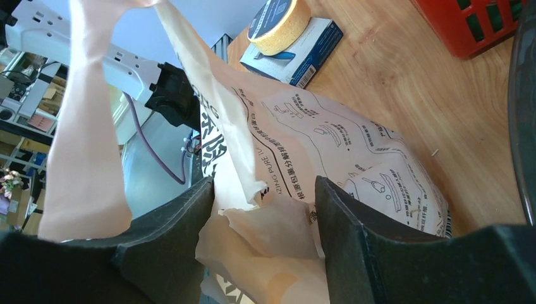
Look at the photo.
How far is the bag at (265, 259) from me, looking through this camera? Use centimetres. approx. 11.8 centimetres
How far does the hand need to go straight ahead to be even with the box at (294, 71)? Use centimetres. approx. 26.6 centimetres
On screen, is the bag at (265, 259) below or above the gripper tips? below
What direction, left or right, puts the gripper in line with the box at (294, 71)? right
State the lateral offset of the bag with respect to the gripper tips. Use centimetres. right 0.6 centimetres
